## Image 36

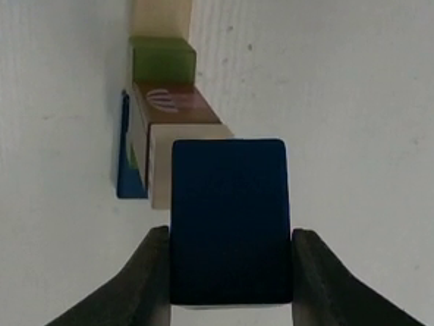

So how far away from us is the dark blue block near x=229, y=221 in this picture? 13.5 cm
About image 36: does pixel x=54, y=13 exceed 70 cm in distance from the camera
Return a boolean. False
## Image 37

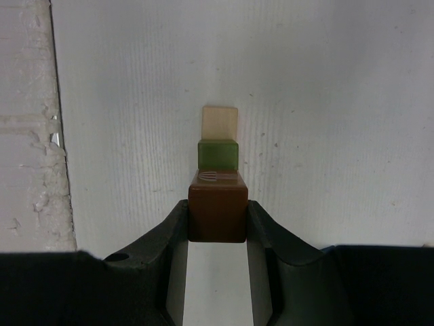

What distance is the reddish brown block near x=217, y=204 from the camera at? 13.2 cm
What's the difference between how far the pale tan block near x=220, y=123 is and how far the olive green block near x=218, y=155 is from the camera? 3.1 cm
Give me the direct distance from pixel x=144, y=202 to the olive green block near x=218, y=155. 9.3 cm
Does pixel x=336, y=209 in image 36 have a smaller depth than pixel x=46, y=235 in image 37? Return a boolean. False
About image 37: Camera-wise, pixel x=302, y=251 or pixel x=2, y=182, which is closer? Pixel x=302, y=251
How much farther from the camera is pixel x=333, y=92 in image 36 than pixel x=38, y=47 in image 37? 13.6 cm
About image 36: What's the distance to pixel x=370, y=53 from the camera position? 33.9 cm
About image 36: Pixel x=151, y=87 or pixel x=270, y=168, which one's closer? Pixel x=270, y=168
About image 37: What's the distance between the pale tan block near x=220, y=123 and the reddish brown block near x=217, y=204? 10.4 cm
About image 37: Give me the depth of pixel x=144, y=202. 24.0 cm
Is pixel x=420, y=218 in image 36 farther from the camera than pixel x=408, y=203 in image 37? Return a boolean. True
